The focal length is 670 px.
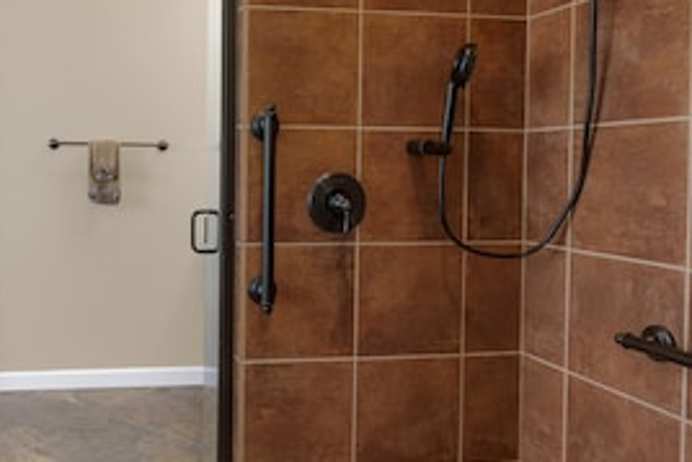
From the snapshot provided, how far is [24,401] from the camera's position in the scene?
2.77 metres

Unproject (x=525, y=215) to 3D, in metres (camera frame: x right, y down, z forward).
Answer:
(0.40, -0.05, 1.79)

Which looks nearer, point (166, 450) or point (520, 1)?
point (520, 1)

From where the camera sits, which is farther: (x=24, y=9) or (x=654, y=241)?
(x=24, y=9)

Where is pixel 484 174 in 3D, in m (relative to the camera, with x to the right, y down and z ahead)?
(0.30, -0.14, 1.74)

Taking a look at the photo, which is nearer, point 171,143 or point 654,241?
point 654,241

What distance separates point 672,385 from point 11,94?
263 cm

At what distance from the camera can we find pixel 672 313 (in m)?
1.46

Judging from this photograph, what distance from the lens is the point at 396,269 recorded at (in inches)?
65.9

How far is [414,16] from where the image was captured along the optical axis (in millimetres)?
1631

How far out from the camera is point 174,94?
306cm

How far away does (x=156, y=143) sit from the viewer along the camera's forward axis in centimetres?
303

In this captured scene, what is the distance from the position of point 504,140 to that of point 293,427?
843mm

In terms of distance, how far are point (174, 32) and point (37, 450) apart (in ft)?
6.28

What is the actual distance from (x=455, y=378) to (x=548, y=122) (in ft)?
2.09

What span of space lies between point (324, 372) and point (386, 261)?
30 cm

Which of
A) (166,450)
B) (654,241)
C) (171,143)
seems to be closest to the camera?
(654,241)

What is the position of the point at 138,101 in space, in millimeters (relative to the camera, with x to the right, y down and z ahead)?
(-982, -608, 2998)

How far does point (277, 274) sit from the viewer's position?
156 cm

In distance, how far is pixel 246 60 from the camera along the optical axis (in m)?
1.49

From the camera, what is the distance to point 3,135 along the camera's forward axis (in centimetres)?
278

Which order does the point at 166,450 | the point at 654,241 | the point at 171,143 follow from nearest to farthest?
the point at 654,241 → the point at 166,450 → the point at 171,143

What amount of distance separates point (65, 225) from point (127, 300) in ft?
1.52
